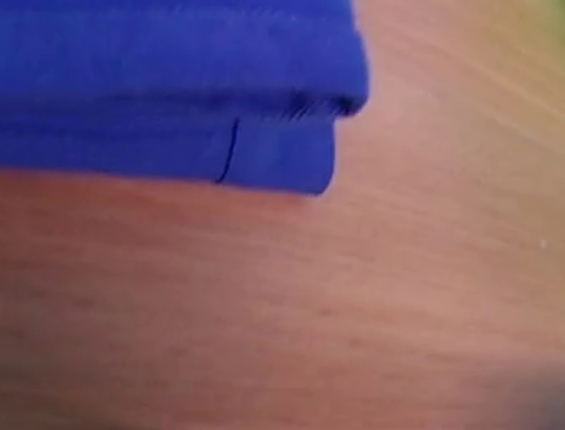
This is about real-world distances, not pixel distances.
**Question:** distance between the point at (x=227, y=240) and the point at (x=189, y=70)? A rough figure will do.
**Answer:** 6 cm

**Question:** 60 cm — is the point at (x=479, y=284) closer than that to the camera? Reply YES or NO.
**Answer:** YES

**Question:** How far do you reckon the point at (x=510, y=377) is from the point at (x=337, y=305)? A rough figure will do.
**Answer:** 8 cm

**Question:** What distance is the point at (x=297, y=82) from the camera at? A rough figure will do.
**Answer:** 15 cm

**Question:** The point at (x=189, y=70) or the point at (x=459, y=227), which one's closer?
**Answer:** the point at (x=189, y=70)

**Question:** I'd like to know which is nearer the camera: the point at (x=510, y=377) or the point at (x=337, y=305).
**Answer:** the point at (x=337, y=305)

**Question:** what's the real distance the point at (x=459, y=227) to the point at (x=479, y=284)
A rough figure will do.
**Answer:** 2 cm

**Question:** Report the depth value at the point at (x=227, y=240). A rough figure will do.
**Answer:** 19 cm

